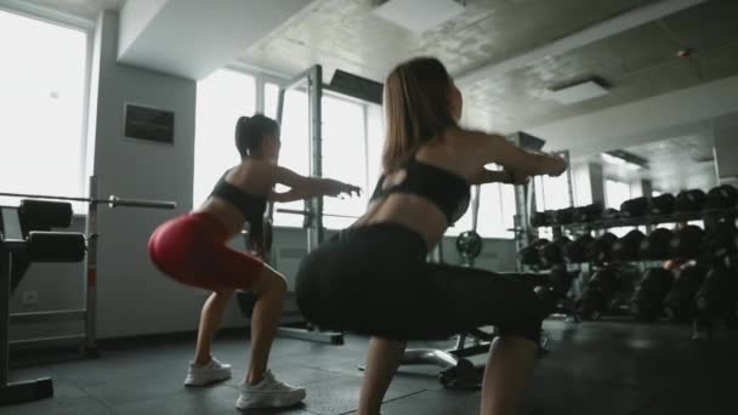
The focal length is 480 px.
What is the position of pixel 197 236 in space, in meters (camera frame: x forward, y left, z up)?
(1.46, 0.52, -0.09)

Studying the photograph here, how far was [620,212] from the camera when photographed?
4.18m

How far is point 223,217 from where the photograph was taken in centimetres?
160

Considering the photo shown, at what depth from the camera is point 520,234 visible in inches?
192

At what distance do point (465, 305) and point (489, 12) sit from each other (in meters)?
3.77

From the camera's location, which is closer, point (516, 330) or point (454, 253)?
point (516, 330)

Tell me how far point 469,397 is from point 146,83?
137 inches

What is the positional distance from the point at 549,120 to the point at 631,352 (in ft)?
15.4

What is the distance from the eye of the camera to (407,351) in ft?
7.98

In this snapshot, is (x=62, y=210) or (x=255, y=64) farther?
(x=255, y=64)

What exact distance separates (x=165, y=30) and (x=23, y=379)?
90.9 inches

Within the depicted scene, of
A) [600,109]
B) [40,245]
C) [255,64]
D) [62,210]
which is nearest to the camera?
[40,245]

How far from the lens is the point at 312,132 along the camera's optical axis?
363 cm

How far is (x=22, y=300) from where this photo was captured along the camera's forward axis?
318 cm

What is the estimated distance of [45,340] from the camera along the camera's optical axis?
2.85 m

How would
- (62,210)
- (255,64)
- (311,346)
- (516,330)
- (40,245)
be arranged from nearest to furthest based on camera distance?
1. (516,330)
2. (40,245)
3. (62,210)
4. (311,346)
5. (255,64)

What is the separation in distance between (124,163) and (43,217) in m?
1.46

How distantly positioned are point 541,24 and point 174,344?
409cm

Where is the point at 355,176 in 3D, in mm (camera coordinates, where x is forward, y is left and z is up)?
(5789, 169, 375)

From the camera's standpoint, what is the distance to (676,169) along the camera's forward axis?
8.96 meters

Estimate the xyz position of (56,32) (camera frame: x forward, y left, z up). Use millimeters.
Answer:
(3848, 2514, 1411)

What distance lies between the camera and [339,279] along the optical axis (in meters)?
0.86

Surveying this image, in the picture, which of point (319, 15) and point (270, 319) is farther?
point (319, 15)
